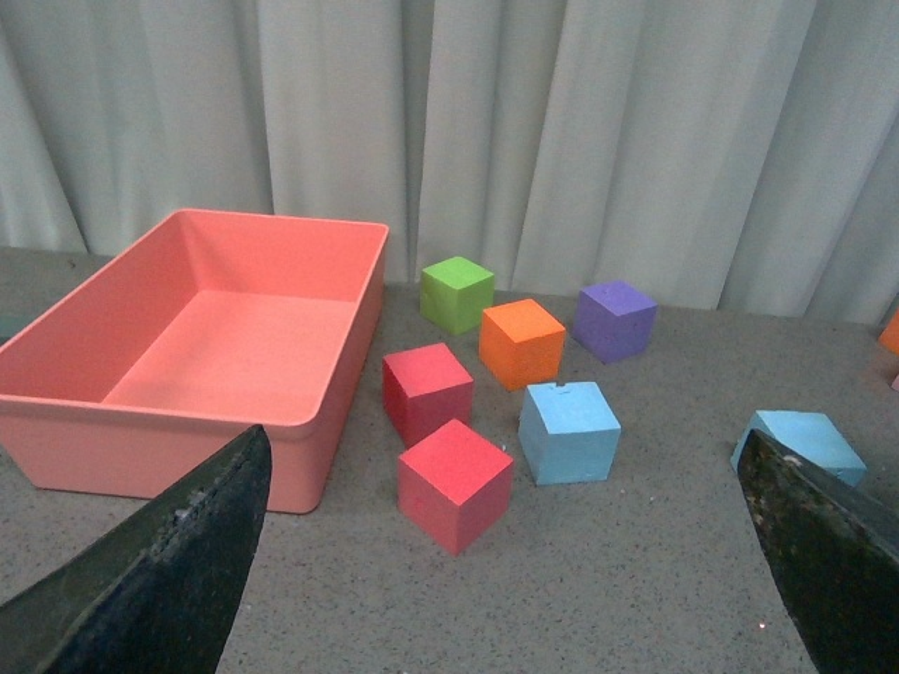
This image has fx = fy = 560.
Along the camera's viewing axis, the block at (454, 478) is 38.5 centimeters out.
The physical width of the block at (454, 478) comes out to 8.1 centimeters.
